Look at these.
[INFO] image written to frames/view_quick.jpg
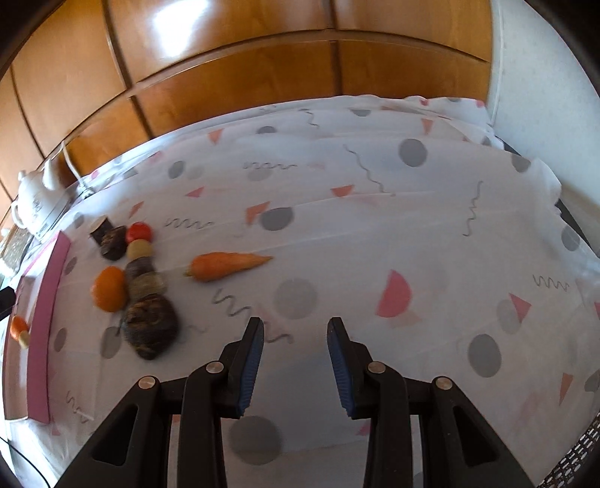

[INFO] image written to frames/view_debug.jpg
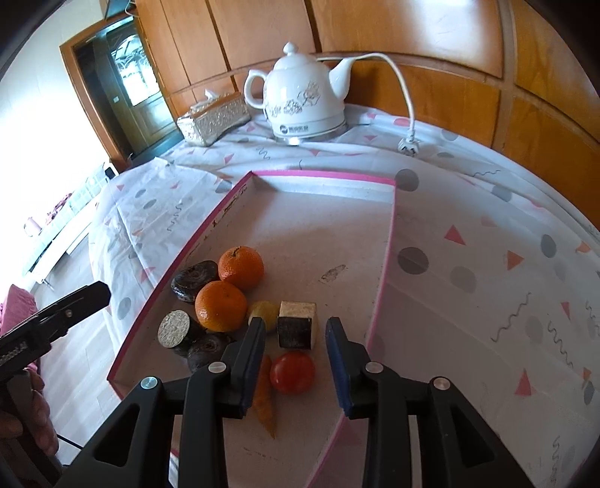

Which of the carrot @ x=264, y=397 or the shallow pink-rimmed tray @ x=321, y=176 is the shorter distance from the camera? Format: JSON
{"result": "carrot"}

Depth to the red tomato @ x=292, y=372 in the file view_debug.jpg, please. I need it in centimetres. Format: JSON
{"result_cm": 13.1}

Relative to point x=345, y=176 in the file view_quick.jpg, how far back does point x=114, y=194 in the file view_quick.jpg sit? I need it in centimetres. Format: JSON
{"result_cm": 5.0}

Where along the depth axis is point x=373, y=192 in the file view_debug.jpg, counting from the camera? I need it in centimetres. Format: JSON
{"result_cm": 23.6}

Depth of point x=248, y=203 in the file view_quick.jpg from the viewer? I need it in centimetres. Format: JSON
{"result_cm": 22.1}

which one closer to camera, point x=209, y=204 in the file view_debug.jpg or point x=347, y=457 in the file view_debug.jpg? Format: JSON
{"result": "point x=347, y=457 in the file view_debug.jpg"}

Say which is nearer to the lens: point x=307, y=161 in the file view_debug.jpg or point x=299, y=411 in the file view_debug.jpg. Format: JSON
{"result": "point x=299, y=411 in the file view_debug.jpg"}

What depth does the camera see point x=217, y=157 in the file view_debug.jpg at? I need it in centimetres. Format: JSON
{"result_cm": 42.5}

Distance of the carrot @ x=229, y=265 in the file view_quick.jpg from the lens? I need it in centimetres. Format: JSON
{"result_cm": 16.4}

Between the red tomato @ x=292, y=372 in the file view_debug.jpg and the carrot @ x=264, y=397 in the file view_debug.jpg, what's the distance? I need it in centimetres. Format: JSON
{"result_cm": 2.8}

